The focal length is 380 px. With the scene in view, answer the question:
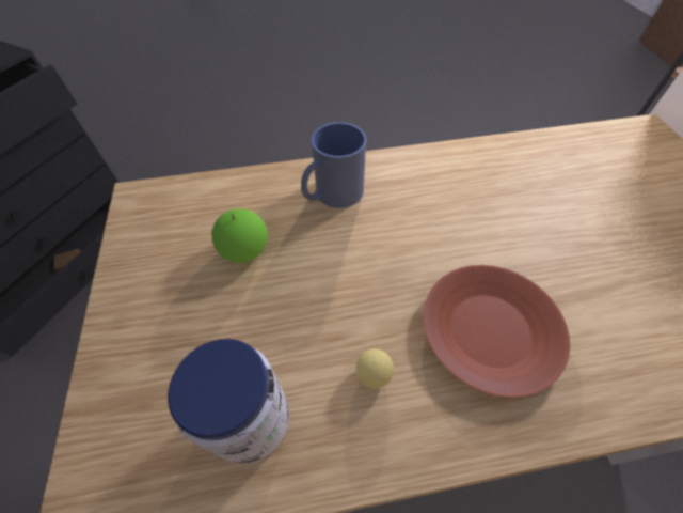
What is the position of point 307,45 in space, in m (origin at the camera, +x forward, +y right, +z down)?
(2.251, -0.199, -1.246)

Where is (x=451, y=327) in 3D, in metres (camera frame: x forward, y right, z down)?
(0.478, 0.139, 0.089)

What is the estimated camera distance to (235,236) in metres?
0.490

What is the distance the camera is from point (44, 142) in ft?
3.621

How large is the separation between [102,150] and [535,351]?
1.923 meters

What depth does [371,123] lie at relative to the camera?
182.0 cm

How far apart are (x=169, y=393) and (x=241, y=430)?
0.067 m

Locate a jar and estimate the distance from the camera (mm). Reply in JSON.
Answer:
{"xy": [228, 401], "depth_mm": 307}

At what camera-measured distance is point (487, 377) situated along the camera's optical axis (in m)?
0.434

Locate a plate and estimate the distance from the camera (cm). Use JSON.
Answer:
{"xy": [496, 330], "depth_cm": 47.5}

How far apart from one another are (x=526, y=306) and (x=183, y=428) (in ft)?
1.361

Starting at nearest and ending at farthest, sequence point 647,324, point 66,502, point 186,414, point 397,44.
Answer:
point 186,414
point 66,502
point 647,324
point 397,44

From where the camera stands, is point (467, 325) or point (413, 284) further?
point (413, 284)

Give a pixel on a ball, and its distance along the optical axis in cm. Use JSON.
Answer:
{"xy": [375, 369], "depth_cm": 41.1}

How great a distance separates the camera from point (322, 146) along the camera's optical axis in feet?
1.907

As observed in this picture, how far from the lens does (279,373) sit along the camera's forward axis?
45.1 cm

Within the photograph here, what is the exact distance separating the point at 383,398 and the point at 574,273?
1.054 feet

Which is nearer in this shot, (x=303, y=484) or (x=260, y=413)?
(x=260, y=413)

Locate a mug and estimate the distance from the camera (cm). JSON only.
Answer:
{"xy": [336, 171], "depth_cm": 53.7}

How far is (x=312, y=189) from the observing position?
62.4 cm

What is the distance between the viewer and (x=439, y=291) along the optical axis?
1.615 feet
